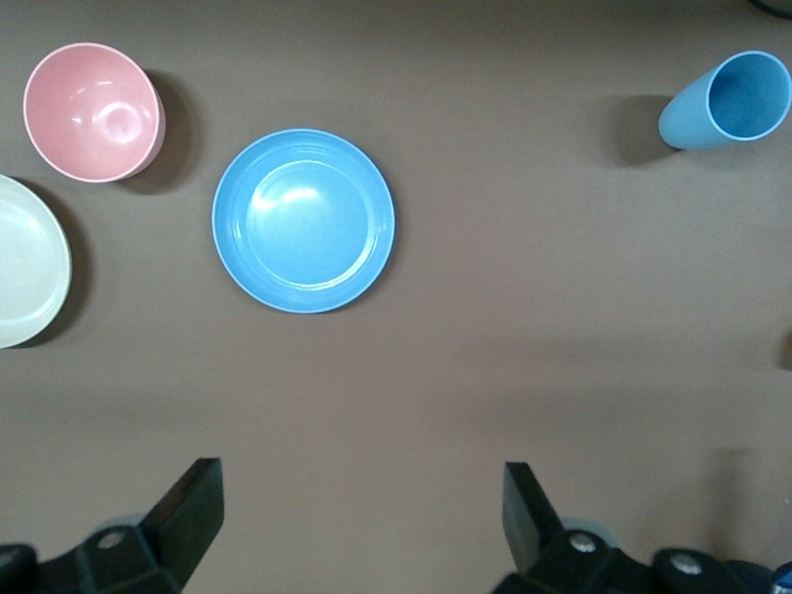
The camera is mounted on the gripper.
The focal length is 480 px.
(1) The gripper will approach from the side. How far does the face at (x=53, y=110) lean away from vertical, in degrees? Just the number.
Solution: 40
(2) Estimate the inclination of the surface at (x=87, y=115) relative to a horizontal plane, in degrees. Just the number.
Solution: 25
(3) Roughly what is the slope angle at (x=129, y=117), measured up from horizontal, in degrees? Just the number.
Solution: 9
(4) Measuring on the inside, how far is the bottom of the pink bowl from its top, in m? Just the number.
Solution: 0.043
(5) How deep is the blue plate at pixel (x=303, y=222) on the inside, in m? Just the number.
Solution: 0.014
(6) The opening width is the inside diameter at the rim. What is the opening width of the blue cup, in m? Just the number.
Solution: 0.073
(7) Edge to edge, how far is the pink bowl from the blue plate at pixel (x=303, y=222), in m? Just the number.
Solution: 0.060
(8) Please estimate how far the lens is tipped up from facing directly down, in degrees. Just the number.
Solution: 6
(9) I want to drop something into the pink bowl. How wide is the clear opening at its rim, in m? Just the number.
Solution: 0.128
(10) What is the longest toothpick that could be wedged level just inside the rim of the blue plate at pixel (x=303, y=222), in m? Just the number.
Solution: 0.189
